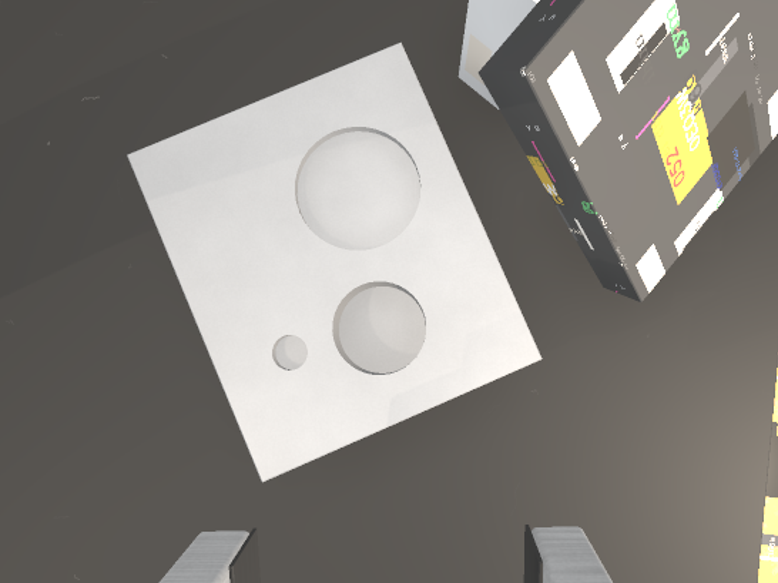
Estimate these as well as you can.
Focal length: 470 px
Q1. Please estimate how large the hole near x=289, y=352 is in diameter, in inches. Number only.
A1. 0.5

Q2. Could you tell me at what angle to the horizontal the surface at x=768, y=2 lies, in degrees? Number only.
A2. 41

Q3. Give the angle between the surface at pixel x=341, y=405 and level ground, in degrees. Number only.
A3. 0

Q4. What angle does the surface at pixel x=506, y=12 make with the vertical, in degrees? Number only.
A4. 0

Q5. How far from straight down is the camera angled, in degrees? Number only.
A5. 8

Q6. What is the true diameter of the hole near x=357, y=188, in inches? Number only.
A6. 1.8

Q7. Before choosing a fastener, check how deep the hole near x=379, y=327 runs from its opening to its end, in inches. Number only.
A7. 0.5

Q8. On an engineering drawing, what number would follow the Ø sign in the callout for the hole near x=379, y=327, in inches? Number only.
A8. 1.4

